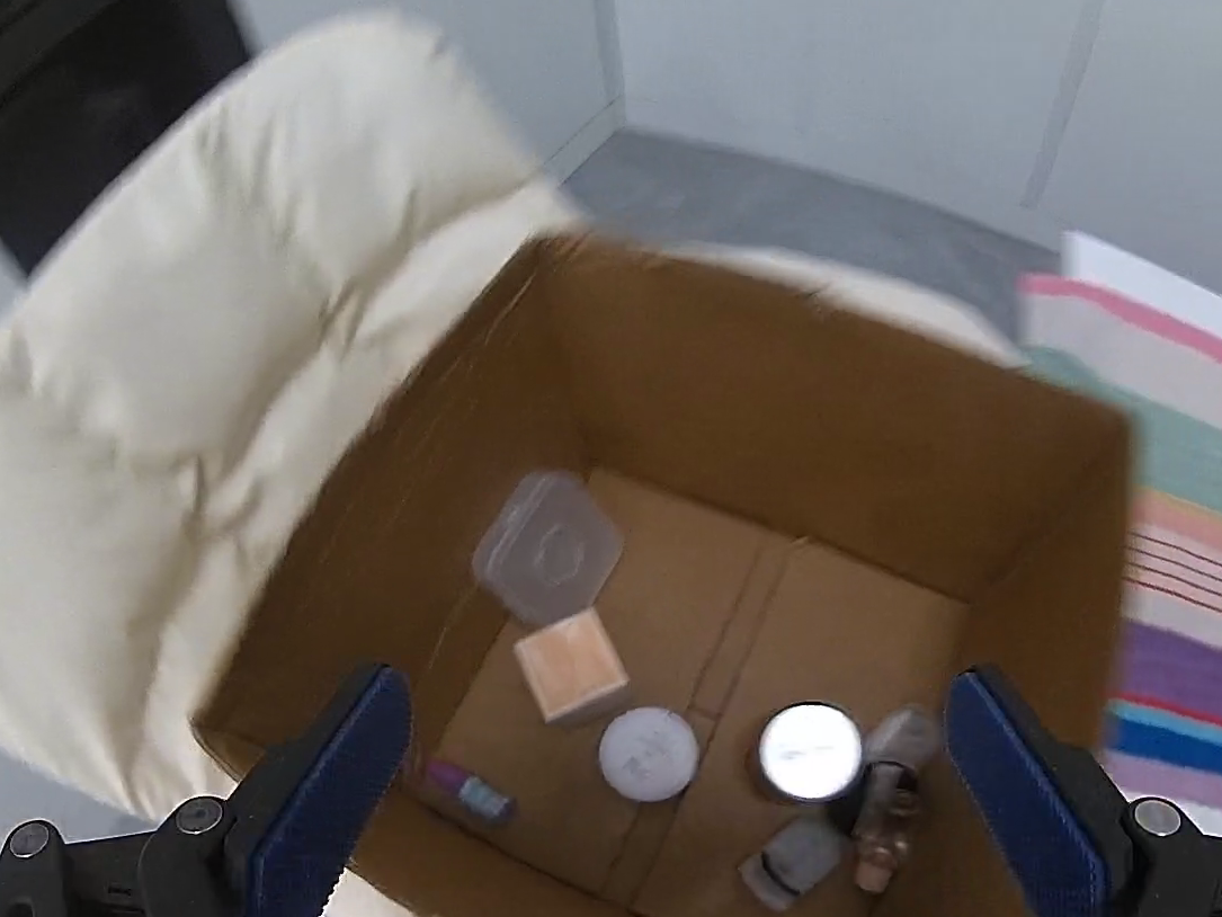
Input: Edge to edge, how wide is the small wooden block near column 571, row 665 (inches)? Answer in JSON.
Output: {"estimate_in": 2.2}
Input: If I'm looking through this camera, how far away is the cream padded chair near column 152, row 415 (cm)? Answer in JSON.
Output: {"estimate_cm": 30.0}
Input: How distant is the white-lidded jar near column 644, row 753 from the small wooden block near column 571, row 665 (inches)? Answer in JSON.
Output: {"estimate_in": 2.6}
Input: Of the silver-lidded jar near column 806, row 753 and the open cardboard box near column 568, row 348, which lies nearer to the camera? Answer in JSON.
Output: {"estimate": "silver-lidded jar"}
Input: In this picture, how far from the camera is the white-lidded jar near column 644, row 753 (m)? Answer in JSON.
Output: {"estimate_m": 0.380}
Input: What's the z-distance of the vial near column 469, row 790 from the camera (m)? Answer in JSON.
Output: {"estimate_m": 0.366}
